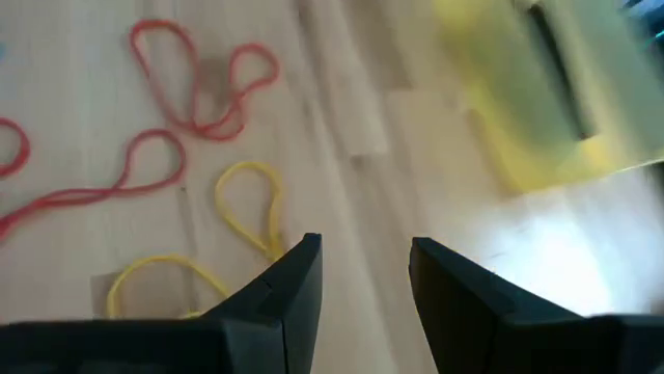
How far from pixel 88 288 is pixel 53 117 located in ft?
0.27

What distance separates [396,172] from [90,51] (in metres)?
0.19

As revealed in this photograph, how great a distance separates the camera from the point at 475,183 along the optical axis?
0.851 feet

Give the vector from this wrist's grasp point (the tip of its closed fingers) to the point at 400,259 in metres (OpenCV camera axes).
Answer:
(0.027, 0.026, 0.099)

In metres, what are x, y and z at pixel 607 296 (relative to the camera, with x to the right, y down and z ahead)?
(0.221, 0.090, 0.275)

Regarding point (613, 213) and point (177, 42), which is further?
point (613, 213)

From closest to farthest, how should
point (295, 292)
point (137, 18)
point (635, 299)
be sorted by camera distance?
point (295, 292), point (137, 18), point (635, 299)

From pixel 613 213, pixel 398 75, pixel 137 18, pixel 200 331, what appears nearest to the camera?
pixel 200 331

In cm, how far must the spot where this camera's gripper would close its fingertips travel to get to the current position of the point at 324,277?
8.4

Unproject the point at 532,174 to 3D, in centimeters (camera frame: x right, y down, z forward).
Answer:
(16.8, -1.2, 29.3)

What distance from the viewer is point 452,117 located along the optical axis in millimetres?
275

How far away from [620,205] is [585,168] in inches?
2.24

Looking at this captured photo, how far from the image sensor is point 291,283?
7.1 cm

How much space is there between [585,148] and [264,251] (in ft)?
1.06

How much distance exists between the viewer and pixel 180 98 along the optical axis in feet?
0.61

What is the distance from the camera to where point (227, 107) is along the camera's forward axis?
0.643 feet

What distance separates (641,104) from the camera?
0.35 m

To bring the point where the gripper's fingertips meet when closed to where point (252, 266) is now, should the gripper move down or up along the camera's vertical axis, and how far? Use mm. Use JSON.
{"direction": "down", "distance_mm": 22}

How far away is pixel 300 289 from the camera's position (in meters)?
0.07

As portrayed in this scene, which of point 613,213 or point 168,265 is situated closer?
point 168,265

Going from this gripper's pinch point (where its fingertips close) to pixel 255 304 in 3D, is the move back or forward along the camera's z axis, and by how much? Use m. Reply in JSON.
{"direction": "back", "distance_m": 0.048}

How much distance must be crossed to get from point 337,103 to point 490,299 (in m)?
0.19

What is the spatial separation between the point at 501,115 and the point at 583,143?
9.6 cm

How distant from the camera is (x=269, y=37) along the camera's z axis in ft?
0.74

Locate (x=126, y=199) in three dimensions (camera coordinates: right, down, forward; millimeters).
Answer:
(-102, 6, 158)

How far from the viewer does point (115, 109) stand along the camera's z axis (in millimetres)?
170

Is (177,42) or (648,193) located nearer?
(177,42)
